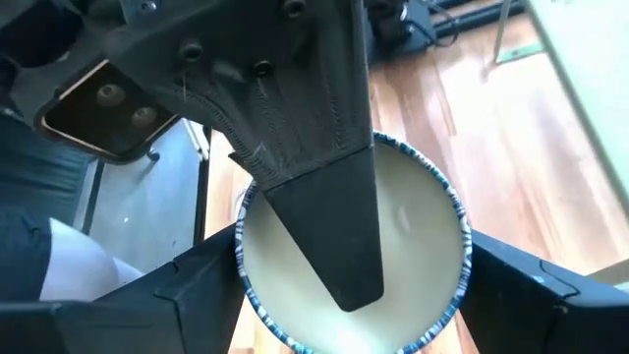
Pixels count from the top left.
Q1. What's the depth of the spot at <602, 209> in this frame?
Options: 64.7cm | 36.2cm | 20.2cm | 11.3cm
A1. 36.2cm

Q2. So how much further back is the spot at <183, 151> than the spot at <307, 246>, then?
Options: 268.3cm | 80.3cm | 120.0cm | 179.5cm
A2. 179.5cm

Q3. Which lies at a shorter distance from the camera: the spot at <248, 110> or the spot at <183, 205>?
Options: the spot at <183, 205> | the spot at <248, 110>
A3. the spot at <248, 110>

